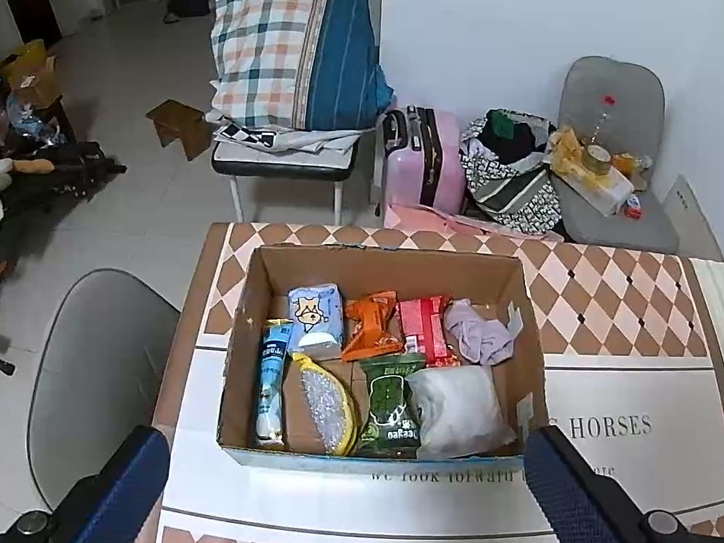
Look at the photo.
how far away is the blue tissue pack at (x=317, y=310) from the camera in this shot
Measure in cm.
54.4 centimetres
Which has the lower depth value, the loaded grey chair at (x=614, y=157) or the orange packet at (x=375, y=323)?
The orange packet
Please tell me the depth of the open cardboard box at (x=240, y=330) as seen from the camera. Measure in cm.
46.9 centimetres
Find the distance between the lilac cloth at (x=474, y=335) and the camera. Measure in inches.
19.7 inches
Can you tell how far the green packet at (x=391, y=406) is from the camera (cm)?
46.8 centimetres
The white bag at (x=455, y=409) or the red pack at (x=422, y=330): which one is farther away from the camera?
The red pack
